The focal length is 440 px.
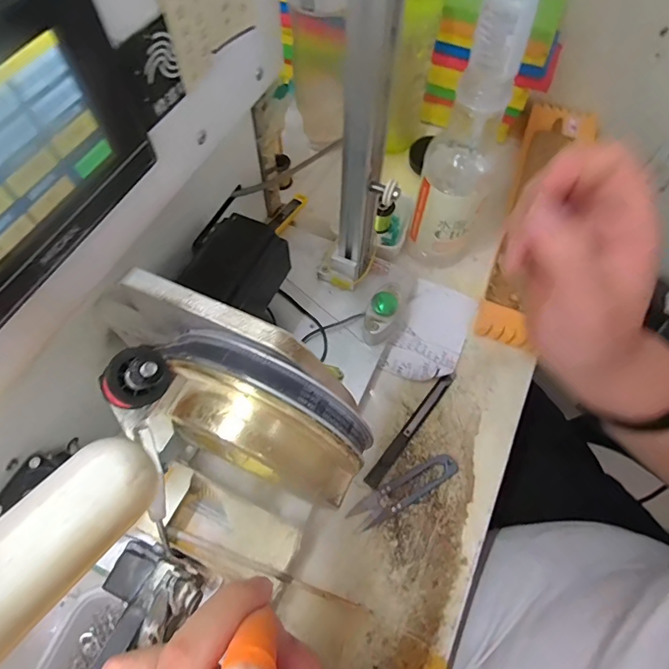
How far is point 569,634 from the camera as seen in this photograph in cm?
31.6

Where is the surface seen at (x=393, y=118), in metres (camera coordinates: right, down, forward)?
(0.067, -0.243, 0.491)

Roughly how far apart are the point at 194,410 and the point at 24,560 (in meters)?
0.100

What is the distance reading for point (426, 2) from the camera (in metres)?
0.398

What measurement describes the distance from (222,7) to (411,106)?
306mm

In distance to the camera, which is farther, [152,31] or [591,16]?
[591,16]

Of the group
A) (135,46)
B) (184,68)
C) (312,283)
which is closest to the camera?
(135,46)

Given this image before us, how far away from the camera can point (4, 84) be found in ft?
0.479

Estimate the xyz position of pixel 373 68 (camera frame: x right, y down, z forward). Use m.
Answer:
(0.023, -0.152, 0.251)

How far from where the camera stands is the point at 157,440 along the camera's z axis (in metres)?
0.206

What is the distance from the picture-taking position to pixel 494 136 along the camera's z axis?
528 millimetres

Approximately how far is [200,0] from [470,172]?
240mm

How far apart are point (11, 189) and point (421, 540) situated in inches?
13.46

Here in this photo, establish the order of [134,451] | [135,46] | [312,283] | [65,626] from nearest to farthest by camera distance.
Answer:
[134,451] → [135,46] → [65,626] → [312,283]

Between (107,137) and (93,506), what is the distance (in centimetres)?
15.9

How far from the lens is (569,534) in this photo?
408mm

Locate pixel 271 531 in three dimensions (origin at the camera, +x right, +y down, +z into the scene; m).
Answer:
(-0.048, 0.148, 0.329)

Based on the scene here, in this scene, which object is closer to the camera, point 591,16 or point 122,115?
point 122,115

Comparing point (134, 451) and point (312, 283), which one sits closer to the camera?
point (134, 451)

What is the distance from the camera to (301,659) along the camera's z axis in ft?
0.633

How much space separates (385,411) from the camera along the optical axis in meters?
0.392

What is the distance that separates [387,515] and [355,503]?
0.092ft

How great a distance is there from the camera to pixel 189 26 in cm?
20.8
